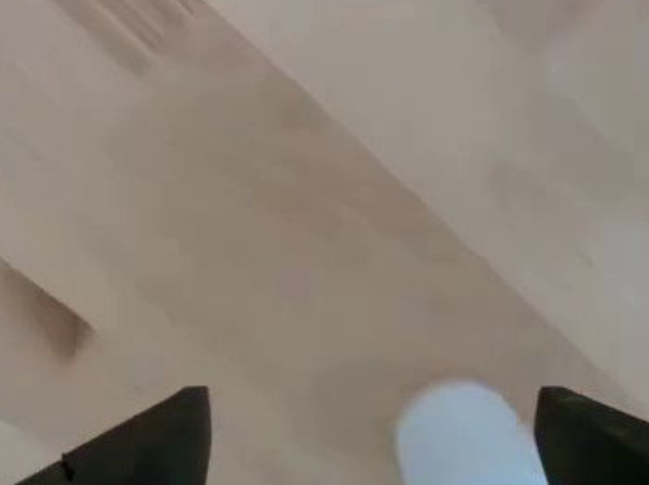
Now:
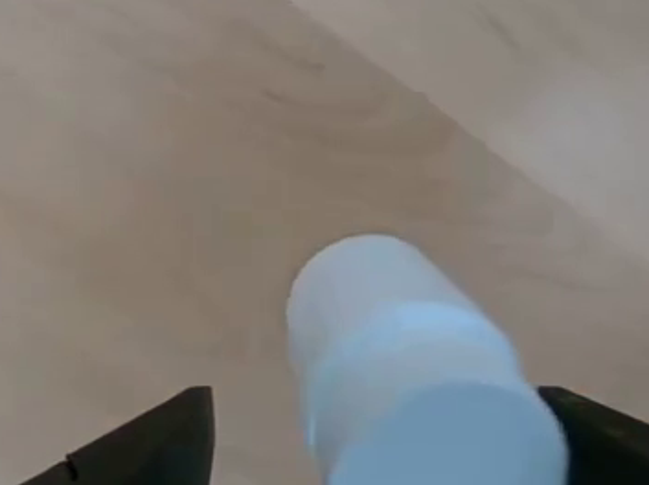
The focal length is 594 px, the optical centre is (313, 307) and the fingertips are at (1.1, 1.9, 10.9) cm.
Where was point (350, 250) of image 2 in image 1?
[450, 402]
